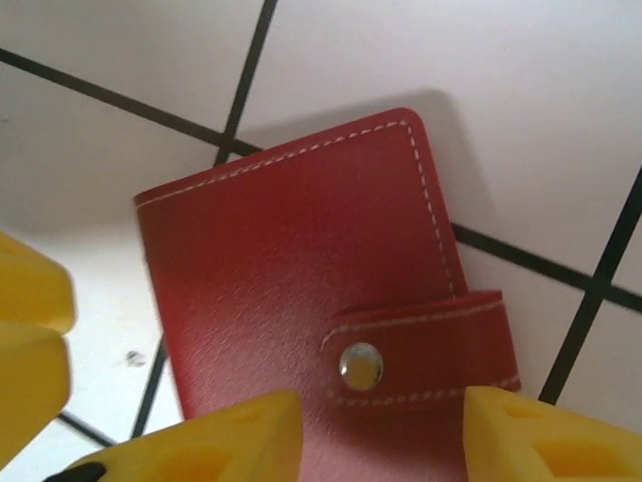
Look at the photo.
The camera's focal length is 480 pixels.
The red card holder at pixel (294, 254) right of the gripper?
no
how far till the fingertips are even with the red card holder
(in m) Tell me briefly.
0.029 meters.
